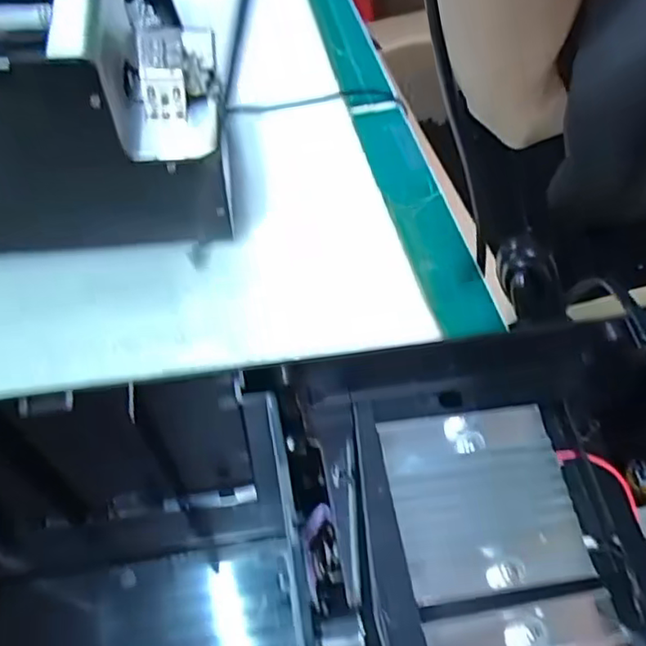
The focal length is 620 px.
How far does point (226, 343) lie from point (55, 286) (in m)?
0.123

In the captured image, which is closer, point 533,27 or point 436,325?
point 533,27

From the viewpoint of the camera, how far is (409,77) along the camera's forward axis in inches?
46.17

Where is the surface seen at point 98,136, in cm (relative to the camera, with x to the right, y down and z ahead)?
(-12.5, -10.2, 36.0)

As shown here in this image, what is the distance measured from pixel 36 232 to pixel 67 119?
96 mm

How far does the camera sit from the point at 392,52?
45.20 inches

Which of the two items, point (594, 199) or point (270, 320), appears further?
point (270, 320)

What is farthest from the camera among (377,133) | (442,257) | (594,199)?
(377,133)

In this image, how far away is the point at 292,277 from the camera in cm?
42.3

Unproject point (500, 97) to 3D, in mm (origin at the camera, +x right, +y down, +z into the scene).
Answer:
(90, -112, 319)

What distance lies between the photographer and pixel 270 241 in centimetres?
43.4

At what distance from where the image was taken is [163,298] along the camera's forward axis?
0.406 meters

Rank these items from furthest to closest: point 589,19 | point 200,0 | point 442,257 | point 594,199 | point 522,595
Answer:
point 200,0, point 442,257, point 594,199, point 589,19, point 522,595

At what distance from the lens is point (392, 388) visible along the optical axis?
262 mm

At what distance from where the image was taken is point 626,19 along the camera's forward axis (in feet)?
0.855

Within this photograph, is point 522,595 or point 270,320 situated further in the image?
point 270,320

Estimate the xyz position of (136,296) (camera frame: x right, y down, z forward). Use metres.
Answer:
(-0.121, -0.016, 0.409)

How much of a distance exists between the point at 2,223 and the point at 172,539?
231mm

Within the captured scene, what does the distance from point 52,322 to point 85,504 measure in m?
0.141

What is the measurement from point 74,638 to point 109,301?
206 mm

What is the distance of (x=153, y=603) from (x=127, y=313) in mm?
184

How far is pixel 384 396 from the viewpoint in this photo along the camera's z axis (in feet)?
0.858

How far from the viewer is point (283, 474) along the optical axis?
0.210 meters
